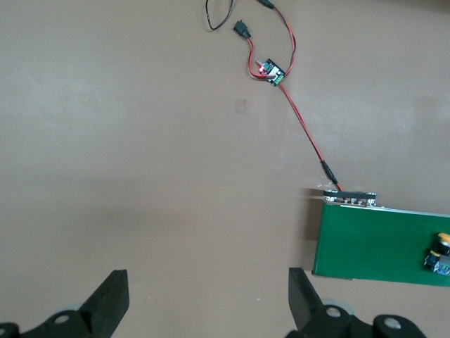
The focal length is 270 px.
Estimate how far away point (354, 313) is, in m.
0.637
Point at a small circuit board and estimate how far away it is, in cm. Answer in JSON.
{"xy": [269, 68], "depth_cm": 56.5}
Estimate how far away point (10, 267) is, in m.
0.598
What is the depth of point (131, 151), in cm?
58.1
